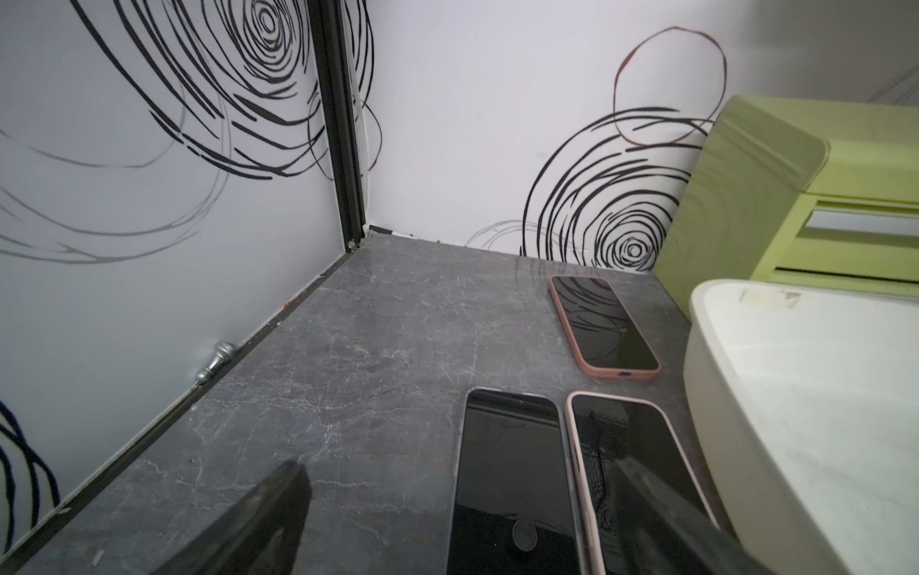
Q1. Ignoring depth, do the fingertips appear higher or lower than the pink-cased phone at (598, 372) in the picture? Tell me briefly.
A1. The fingertips are lower in the picture.

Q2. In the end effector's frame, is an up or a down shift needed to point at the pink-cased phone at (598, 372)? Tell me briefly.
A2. You'd move down.

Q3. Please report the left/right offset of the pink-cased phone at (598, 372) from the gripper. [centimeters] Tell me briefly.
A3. It's 12.8 cm right.

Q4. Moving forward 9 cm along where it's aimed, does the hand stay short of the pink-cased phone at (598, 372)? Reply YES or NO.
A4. YES.

